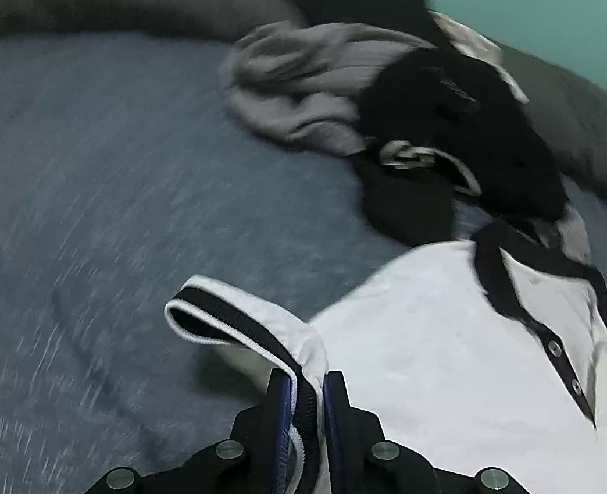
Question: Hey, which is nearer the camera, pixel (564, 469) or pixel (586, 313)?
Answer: pixel (564, 469)

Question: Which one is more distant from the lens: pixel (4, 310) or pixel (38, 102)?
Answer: pixel (38, 102)

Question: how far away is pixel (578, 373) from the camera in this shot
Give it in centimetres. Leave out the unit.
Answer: 25.0

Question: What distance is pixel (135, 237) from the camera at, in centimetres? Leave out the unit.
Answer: 22.9

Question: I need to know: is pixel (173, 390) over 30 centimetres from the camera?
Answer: No.

